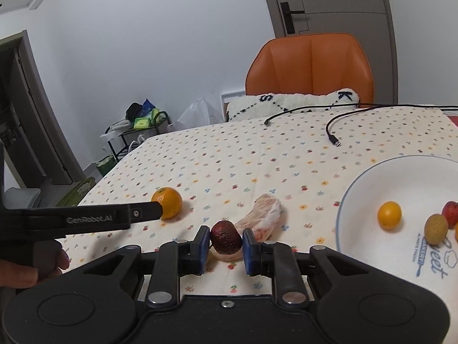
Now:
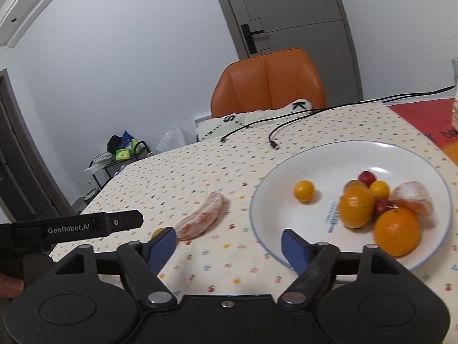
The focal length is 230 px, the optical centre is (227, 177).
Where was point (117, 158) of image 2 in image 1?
[135, 126]
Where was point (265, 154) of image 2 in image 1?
[324, 150]
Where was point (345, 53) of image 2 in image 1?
[386, 47]
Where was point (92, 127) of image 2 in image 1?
[112, 92]
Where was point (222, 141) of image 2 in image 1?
[265, 124]
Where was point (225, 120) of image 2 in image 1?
[261, 100]
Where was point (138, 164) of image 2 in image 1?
[160, 138]
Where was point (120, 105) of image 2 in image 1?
[143, 72]
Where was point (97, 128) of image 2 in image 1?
[117, 94]
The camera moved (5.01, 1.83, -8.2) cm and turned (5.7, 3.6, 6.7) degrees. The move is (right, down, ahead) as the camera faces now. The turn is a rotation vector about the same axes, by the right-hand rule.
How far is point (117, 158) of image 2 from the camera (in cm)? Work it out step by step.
In image 1: (135, 126)
Lens distortion: too large to triangulate
Depth by eye ~ 180.1 cm
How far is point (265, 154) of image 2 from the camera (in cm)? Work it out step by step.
In image 1: (324, 150)
Lens distortion: too large to triangulate
Depth by eye ~ 40.5 cm
